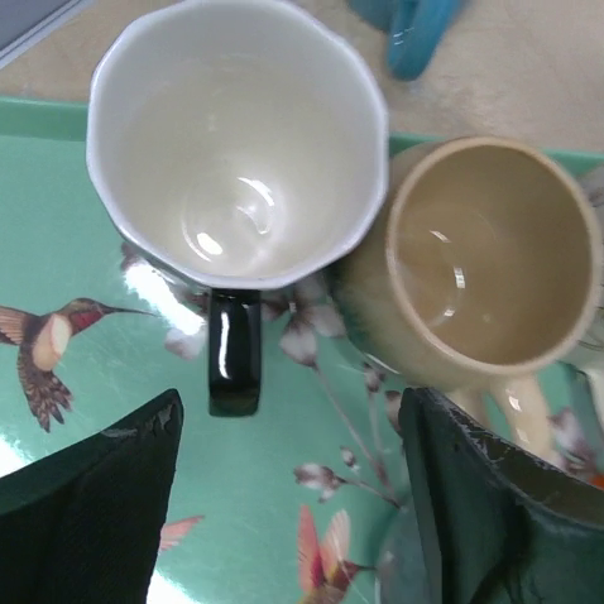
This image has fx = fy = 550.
### Suppose you list the objects from nearest to farthest relative to the camera. Is the beige mug at column 489, row 259 listed later than the black handle?
Yes

### If the camera focused exactly on the beige mug at column 489, row 259, would the black handle be blurred because it lies behind the focus or in front of the focus?
In front of the focus

### Shifting the beige mug at column 489, row 259 which way, left or right in the camera view, would widen the horizontal gap between it and the white mug at column 236, row 139?
Right

### With left and right reversed by mistake, which of the beige mug at column 489, row 259 or the white mug at column 236, row 139 would be picked as 'the one on the left'?
The beige mug

